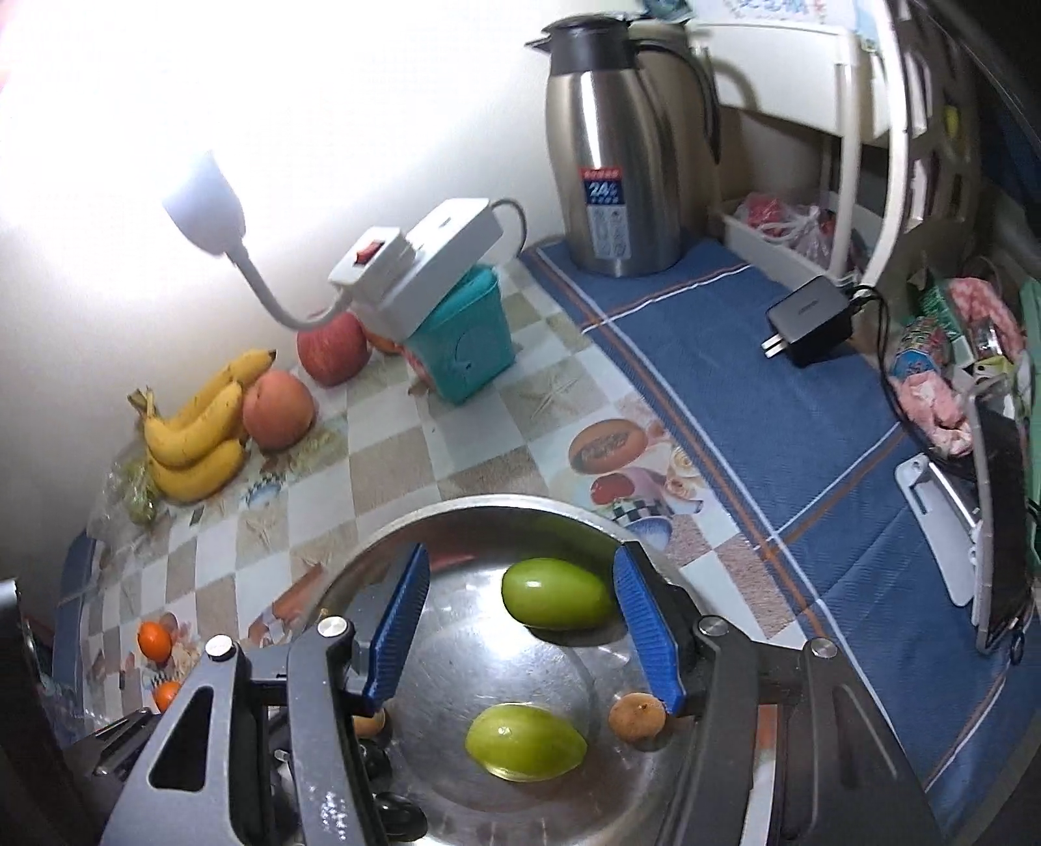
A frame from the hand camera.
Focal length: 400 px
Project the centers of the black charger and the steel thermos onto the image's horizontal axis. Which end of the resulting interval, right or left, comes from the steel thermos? Left
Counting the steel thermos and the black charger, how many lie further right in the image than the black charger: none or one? None
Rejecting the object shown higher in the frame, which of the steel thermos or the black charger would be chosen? The black charger
